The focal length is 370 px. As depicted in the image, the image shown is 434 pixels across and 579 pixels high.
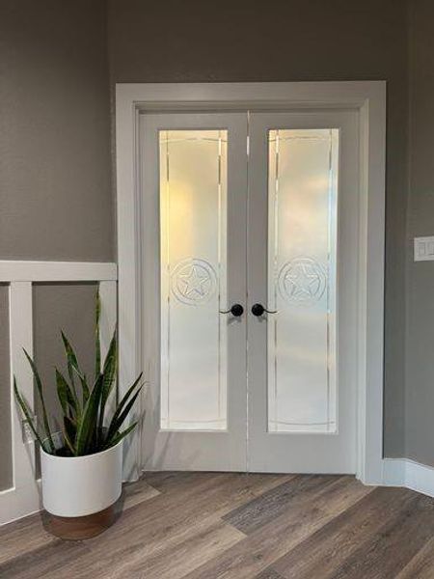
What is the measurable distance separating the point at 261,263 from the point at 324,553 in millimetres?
1275

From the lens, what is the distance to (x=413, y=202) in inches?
72.1

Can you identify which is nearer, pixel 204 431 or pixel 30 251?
pixel 30 251

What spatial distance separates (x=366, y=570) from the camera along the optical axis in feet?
4.42

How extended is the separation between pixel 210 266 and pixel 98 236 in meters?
0.59

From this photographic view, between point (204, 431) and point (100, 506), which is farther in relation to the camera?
point (204, 431)

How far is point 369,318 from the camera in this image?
6.05 feet

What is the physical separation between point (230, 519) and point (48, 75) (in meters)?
2.15

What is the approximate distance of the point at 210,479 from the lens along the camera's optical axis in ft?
6.39

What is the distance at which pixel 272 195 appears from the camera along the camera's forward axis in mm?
1940

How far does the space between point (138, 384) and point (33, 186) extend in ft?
3.54

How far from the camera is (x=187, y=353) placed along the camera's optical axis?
6.56 feet

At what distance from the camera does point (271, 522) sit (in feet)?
5.26

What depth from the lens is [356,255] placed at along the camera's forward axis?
192 centimetres

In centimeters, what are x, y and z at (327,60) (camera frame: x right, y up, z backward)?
(54, 113, -182)

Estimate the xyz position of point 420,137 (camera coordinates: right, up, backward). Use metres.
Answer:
(0.99, 0.74, -1.80)

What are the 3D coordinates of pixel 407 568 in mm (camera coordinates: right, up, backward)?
(700, -1027, -1357)

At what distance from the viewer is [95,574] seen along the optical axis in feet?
4.33

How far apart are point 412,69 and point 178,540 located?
7.84 feet

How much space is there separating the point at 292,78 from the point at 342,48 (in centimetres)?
28

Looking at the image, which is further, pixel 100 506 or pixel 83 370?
pixel 83 370
